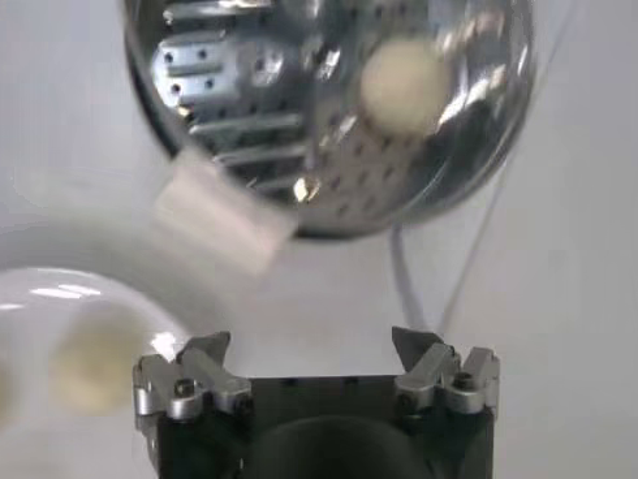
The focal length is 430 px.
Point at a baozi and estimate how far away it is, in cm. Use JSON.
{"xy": [405, 83], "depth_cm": 32.2}
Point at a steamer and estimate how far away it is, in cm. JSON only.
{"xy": [274, 143], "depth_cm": 33.4}
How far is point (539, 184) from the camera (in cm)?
57.7
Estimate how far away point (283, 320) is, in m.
0.474
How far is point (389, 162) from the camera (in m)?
0.358
